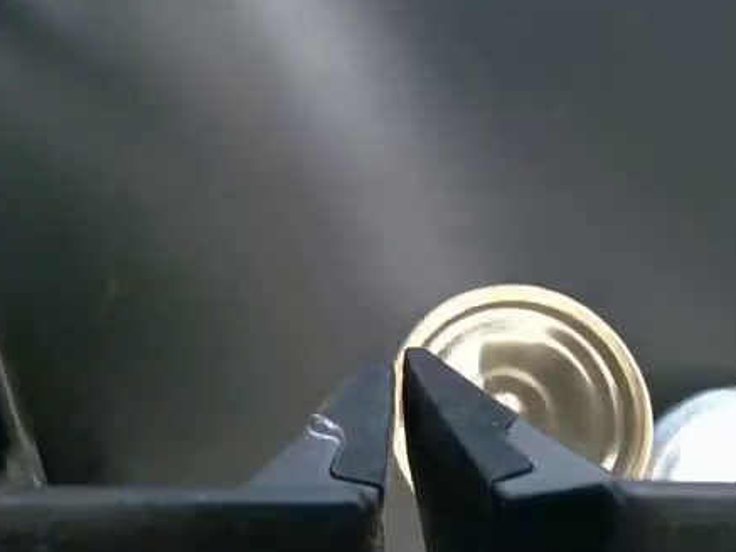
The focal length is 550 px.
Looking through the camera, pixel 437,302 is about 0.24m away.
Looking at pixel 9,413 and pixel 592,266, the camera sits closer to pixel 592,266.
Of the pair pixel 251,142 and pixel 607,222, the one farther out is pixel 251,142.
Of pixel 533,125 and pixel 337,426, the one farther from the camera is pixel 533,125.
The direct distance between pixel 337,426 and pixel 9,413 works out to 0.31m.
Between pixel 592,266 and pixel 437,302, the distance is 0.06m.
